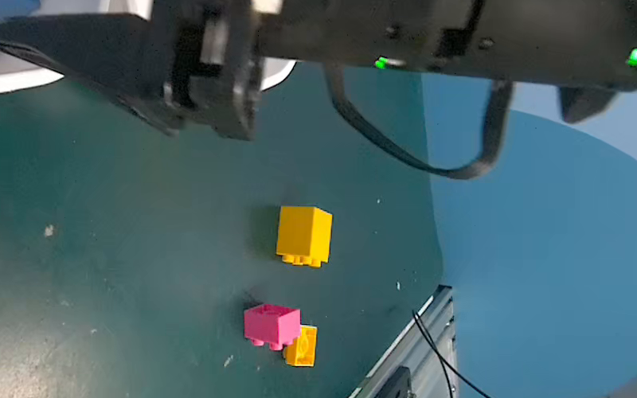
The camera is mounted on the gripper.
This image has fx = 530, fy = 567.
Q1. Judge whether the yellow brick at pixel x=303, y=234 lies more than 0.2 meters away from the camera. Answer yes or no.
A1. yes

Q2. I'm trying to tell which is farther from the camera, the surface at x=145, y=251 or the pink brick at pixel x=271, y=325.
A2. the pink brick at pixel x=271, y=325

